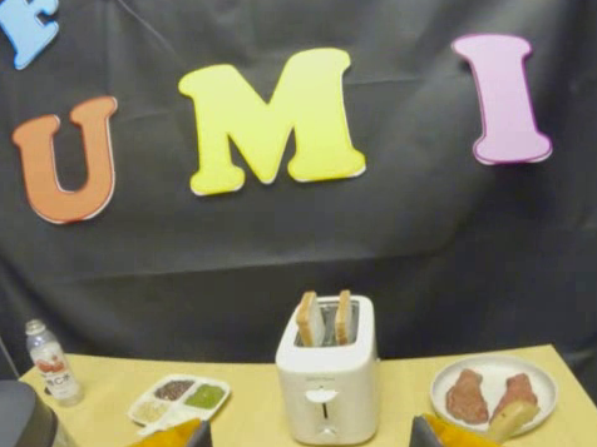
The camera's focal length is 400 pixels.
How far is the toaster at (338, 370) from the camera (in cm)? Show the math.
Actual span ≈ 12.5 cm
Edge pixels: (277, 370), (376, 370)
Span in pixels = 376 - 277 = 99 px
Depth = focal length × actual span / span in pixels = 400 × 12.5 / 99 = 50.5 cm
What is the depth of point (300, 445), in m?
0.540
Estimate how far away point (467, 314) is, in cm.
80.9
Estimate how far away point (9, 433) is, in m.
0.315
